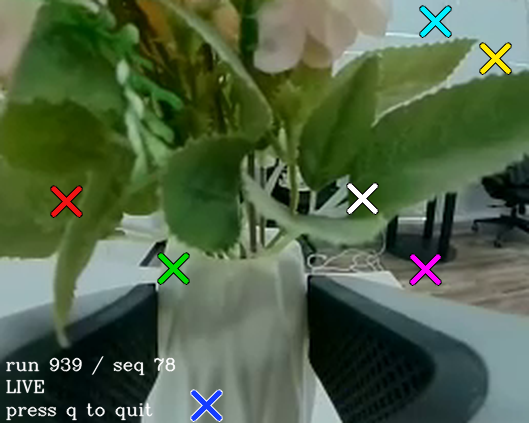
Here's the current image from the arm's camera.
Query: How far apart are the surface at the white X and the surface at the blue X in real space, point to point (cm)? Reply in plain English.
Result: The distance is about 6.9 cm.
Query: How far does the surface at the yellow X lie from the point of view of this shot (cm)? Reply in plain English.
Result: I'd estimate 237.8 cm.
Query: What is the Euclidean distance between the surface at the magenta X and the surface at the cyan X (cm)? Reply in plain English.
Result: About 206.6 cm, straight-line.
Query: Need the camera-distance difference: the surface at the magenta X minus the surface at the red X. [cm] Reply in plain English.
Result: Roughly 224.5 cm.
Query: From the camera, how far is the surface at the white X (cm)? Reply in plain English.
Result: That's 6.5 cm.
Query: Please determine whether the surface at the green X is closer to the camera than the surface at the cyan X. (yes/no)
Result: Yes.
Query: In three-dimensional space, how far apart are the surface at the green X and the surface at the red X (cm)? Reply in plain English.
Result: roughly 3.2 cm
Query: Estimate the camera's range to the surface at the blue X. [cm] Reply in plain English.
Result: The depth is 8.3 cm.
